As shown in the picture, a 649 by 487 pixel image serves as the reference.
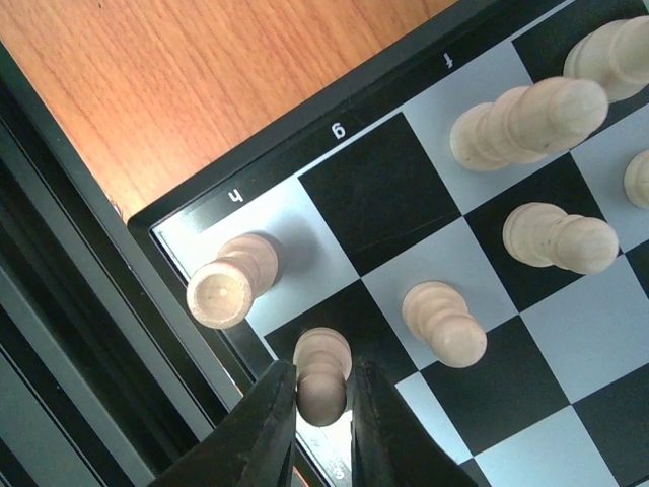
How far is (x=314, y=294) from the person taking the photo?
10.8 cm

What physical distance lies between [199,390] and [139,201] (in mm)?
78

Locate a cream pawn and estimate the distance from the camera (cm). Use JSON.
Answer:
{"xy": [322, 370], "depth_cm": 9.4}

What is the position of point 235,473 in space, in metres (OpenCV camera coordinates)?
(-0.012, 0.030, 0.051)

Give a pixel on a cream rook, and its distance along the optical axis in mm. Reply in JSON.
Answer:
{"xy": [231, 279], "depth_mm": 77}

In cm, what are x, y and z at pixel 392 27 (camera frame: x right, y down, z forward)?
(2.0, -6.2, 11.4)

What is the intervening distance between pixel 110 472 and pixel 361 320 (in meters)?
0.109

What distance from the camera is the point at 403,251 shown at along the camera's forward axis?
0.348ft

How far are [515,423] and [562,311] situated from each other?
0.035 meters

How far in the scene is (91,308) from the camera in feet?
0.490

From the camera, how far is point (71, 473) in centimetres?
13.9

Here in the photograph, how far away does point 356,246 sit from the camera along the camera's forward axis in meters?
0.106

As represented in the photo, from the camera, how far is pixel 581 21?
9.7 cm

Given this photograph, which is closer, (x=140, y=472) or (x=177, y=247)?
(x=177, y=247)

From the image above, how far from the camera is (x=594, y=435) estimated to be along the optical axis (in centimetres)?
11.3

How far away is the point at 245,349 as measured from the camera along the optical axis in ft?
0.364

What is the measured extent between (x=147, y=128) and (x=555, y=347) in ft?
0.438

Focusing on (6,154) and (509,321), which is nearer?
(509,321)
